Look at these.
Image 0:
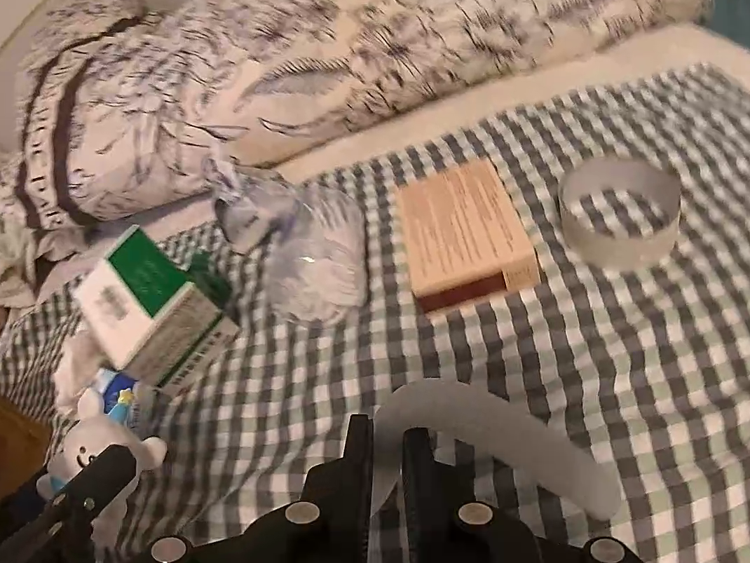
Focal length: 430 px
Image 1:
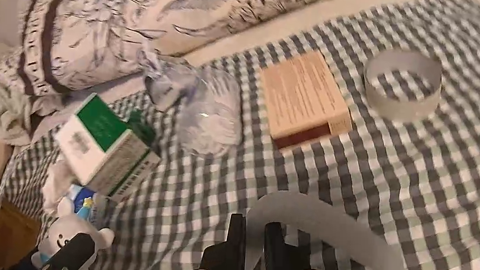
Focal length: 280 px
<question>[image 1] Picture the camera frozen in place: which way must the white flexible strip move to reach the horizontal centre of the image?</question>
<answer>Left</answer>
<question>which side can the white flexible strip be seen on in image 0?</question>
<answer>Right</answer>
